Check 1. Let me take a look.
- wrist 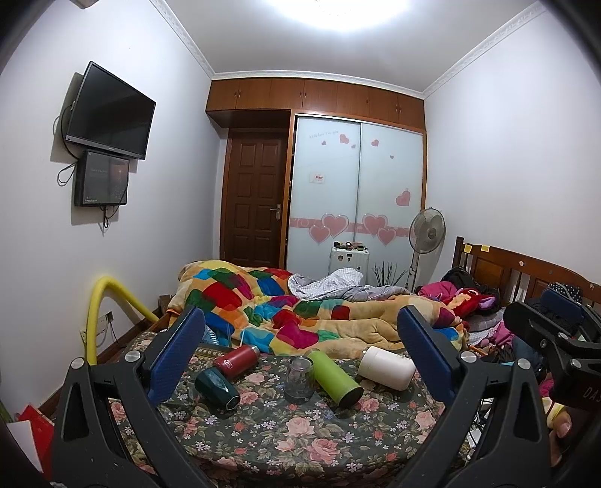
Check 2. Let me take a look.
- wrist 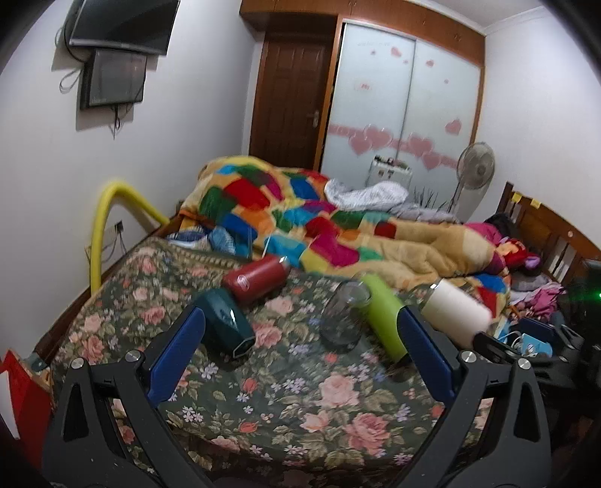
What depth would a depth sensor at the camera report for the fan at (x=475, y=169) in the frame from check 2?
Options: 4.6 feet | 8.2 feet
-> 4.6 feet
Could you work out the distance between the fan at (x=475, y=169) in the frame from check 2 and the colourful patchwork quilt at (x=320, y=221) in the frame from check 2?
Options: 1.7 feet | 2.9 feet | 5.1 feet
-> 5.1 feet
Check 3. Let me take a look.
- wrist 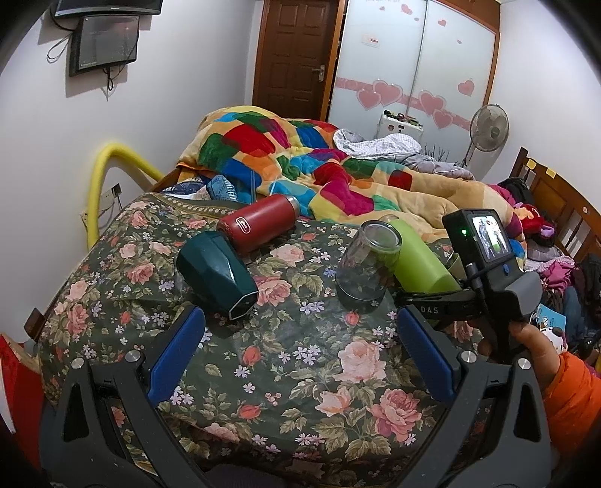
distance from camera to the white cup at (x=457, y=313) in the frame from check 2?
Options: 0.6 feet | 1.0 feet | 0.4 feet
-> 1.0 feet
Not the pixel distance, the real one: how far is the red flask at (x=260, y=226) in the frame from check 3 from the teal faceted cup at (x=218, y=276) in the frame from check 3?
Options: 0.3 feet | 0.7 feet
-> 0.3 feet
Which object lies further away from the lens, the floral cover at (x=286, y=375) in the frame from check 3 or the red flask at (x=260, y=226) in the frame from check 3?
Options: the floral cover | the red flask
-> the red flask
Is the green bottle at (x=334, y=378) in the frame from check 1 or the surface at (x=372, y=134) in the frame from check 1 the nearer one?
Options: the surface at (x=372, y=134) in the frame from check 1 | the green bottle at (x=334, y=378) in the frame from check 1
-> the green bottle at (x=334, y=378) in the frame from check 1
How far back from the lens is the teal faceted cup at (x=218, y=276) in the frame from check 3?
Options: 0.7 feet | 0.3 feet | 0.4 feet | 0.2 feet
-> 0.7 feet
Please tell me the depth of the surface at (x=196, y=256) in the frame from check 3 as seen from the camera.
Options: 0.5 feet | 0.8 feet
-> 0.8 feet
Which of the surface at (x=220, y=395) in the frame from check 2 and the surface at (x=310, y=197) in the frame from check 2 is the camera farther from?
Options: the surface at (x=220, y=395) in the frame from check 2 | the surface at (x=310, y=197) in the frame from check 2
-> the surface at (x=310, y=197) in the frame from check 2
